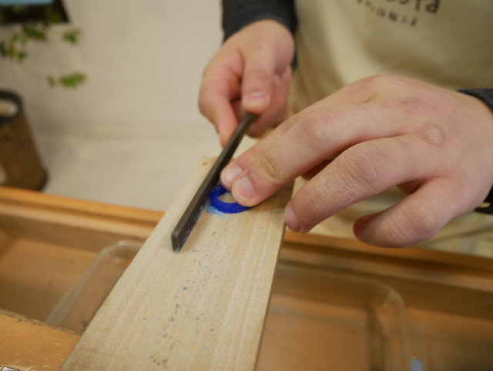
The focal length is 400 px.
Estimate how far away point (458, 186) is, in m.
0.20
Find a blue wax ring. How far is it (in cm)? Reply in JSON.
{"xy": [224, 204], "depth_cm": 22.2}
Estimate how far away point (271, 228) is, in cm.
21.2
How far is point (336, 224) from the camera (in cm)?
32.2
